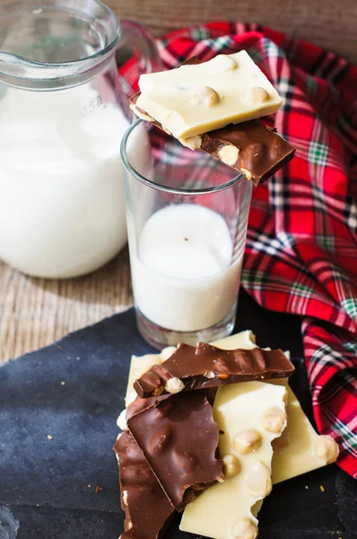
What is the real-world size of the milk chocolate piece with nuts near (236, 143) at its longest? 3.1 inches
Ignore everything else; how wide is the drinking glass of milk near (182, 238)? 2.5 inches
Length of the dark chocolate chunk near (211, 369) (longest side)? 3.2 inches
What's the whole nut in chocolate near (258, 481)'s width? 0.5 inches
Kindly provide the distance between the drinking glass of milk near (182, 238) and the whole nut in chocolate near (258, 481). 5.5 inches
